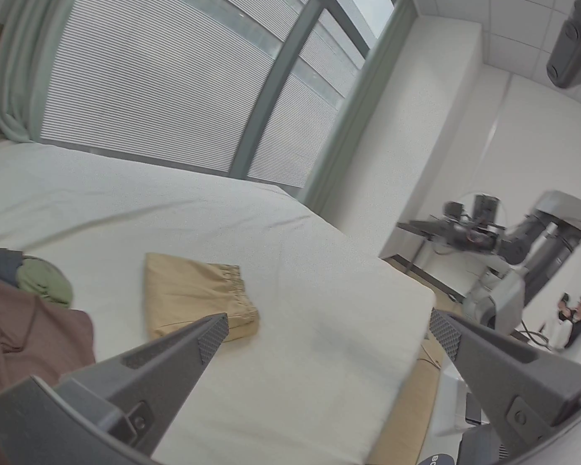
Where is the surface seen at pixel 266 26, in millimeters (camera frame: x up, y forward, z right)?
(1407, 1115, -225)

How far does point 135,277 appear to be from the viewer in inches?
17.93

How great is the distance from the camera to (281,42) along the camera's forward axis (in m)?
1.254

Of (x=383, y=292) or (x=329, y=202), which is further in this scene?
(x=329, y=202)

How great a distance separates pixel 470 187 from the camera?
1950 mm

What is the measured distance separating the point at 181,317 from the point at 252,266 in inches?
13.32

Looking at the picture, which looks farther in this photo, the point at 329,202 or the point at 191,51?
the point at 329,202

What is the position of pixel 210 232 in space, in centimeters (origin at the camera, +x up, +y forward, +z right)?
(-0.2, 77.4, -28.7)

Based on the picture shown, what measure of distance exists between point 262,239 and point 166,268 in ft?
1.479

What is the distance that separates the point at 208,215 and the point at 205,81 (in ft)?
3.029

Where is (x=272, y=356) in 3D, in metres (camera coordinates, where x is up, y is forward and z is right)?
(-0.265, 0.438, -0.044)

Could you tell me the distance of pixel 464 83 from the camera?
1.439 metres

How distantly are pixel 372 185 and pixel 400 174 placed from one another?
0.985ft

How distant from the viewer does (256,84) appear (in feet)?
4.472

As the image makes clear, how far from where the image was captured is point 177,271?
1.607 feet

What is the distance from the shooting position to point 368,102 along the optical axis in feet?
6.105

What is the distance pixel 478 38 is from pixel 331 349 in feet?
9.614

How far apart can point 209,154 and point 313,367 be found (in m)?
1.472

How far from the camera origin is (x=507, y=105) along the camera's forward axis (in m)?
1.502

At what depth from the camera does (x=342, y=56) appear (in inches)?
60.78

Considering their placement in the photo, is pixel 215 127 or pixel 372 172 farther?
pixel 372 172
